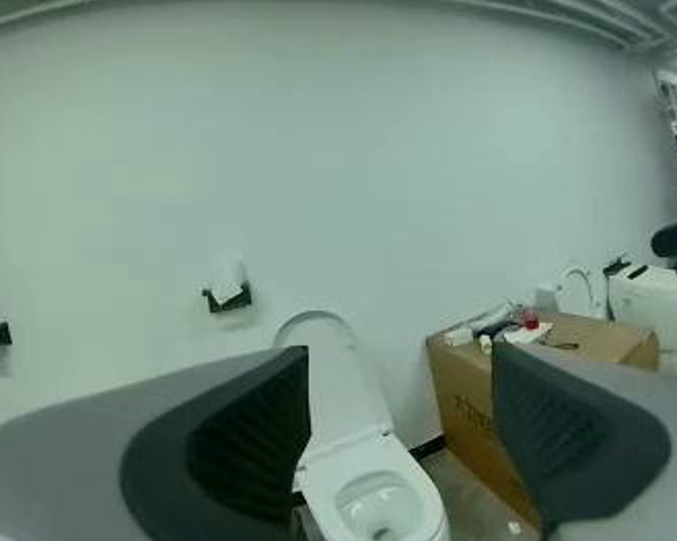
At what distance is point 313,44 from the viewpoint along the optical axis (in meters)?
1.287

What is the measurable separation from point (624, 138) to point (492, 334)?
2.418 m

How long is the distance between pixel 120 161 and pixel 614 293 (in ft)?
9.903

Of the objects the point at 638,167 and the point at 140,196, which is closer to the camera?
the point at 140,196

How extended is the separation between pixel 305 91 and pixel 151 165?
754mm

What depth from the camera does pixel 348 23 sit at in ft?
4.297

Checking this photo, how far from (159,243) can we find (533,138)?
2.147 metres

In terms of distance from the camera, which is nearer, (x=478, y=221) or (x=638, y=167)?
(x=478, y=221)

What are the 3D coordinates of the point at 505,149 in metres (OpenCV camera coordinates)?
(0.978, -0.699, 1.561)

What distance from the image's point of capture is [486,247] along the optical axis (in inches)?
61.91

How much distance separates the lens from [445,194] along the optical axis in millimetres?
1493

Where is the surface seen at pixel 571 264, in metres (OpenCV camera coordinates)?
(1.281, 0.021, 1.451)

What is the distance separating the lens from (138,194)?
1.210 m

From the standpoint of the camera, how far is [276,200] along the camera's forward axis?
133.1 cm

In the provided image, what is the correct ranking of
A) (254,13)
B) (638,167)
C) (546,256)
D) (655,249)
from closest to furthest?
(655,249), (254,13), (546,256), (638,167)

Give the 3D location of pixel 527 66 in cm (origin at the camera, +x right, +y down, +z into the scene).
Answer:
(128.2, -138.5, 157.7)

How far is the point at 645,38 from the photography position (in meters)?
1.574

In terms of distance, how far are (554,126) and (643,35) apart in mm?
1874

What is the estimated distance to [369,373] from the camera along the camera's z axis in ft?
4.026

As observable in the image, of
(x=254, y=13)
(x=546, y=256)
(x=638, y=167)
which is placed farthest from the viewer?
(x=638, y=167)

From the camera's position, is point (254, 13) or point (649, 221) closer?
point (254, 13)

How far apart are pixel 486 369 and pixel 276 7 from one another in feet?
6.236

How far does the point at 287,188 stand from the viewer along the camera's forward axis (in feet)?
4.380
